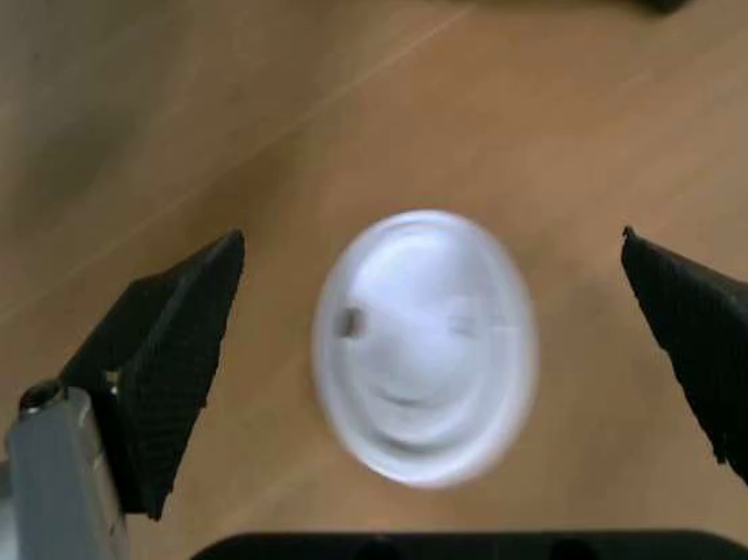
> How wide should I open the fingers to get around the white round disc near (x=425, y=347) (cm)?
About 10.4 cm.
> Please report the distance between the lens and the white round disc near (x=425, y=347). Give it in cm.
That's 20.1 cm.
